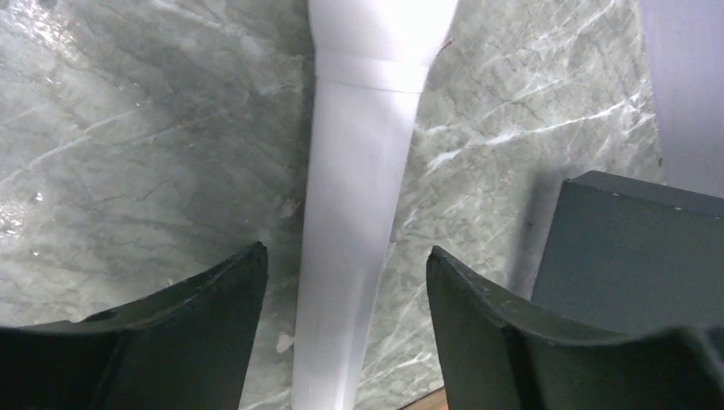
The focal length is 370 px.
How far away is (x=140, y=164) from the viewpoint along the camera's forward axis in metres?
0.12

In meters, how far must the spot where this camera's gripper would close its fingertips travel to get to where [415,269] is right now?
0.07

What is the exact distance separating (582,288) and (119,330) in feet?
0.71

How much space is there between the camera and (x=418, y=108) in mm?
164

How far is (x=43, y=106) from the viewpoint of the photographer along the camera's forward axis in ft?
0.34

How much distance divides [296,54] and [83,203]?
0.280ft

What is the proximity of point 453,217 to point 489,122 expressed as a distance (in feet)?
0.17

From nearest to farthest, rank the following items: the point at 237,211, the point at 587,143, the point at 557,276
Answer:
the point at 237,211 < the point at 557,276 < the point at 587,143

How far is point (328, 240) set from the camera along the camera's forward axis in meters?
0.13

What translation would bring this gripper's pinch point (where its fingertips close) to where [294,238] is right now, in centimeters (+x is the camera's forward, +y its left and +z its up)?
(0.8, 2.2, 0.4)

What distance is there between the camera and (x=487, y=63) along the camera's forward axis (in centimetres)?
17.4

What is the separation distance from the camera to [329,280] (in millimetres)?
138

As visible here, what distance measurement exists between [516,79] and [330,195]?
0.12 m

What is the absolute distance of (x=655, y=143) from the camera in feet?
0.92

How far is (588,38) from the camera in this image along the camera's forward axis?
7.93 inches

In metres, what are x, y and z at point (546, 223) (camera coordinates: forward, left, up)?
(0.248, -0.126, -0.011)

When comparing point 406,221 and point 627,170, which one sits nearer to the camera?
point 406,221

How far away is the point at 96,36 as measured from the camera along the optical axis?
0.336 feet

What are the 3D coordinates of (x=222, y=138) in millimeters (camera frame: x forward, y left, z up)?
(129, 48, 24)

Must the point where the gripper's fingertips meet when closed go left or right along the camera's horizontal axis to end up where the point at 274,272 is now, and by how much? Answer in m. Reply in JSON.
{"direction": "left", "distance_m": 0.031}

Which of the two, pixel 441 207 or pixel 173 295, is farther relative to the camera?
pixel 441 207

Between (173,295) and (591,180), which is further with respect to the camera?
(591,180)

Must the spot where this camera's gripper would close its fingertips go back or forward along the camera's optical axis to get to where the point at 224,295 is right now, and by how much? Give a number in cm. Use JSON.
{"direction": "back", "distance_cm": 4.9}

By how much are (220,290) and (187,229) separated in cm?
4.7

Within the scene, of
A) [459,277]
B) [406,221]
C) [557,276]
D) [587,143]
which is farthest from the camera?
[587,143]

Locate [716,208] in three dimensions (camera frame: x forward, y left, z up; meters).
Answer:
(0.163, -0.159, -0.001)

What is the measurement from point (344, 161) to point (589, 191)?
140 millimetres
